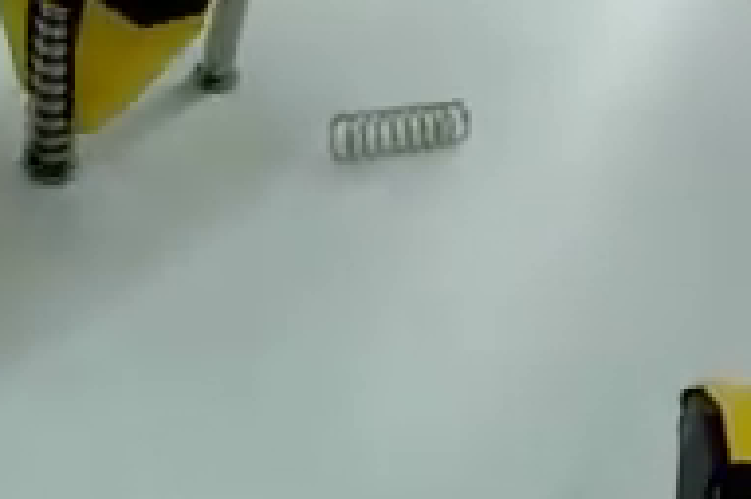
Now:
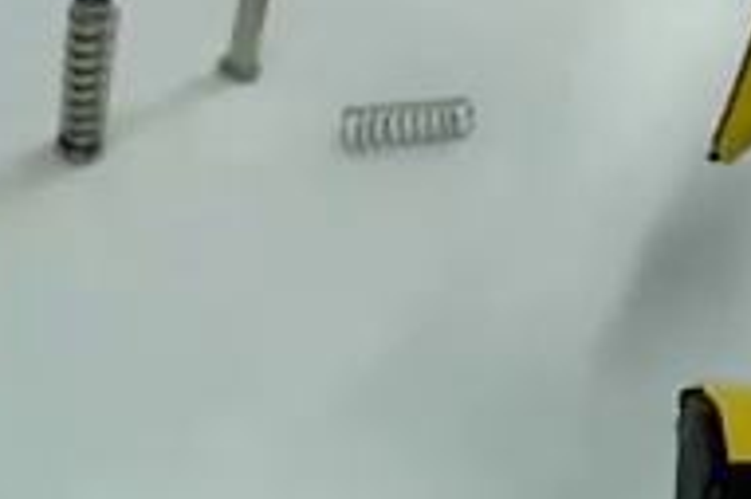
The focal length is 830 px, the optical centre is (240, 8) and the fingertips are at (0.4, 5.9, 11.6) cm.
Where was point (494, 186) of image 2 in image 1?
[492, 193]
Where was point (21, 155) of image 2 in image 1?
out of view
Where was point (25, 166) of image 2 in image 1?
out of view
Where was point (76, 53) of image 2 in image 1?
[41, 68]
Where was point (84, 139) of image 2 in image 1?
[54, 156]
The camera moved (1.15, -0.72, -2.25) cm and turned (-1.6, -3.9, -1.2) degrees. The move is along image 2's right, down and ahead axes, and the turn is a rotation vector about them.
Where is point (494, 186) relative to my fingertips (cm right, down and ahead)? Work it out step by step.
Match in image 1: (492, 193)
Lens distortion: large, but it mostly cancels out here
With the camera's turn undone = (492, 193) rotated by (1.6, 3.9, 1.2) degrees = (550, 179)
Parallax in x = 550 − 494 = 56 px
Pixels from centre = 550 − 240 = 310 px
Depth = (focal length × move right − pixels from centre × move ahead) / parallax = (830 × 1.15 − 310 × (-2.25)) / 56 = (954.5 − (-697.5)) / 56 = 1652 / 56 = 29.5 cm
Right of the camera ≈ 9.5 cm
Down from the camera ≈ 6.7 cm
Offset = (right, down, depth) − fingertips = (9.5, 6.7, 29.5) − (0.4, 5.9, 11.6) = (9.1, 0.8, 17.9) cm
Would closing now pinch that exact spot? no
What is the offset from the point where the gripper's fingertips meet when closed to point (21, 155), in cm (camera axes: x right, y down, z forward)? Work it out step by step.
Match in image 1: out of view, so can't triangulate
Estimated depth ≈ 26.1 cm
Right of the camera ≈ -7.1 cm
Down from the camera ≈ 4.8 cm
Offset = (right, down, depth) − fingertips = (-7.1, 4.8, 26.1) − (0.4, 5.9, 11.6) = (-7.5, -1.1, 14.5) cm
Would closing now pinch that exact spot? no
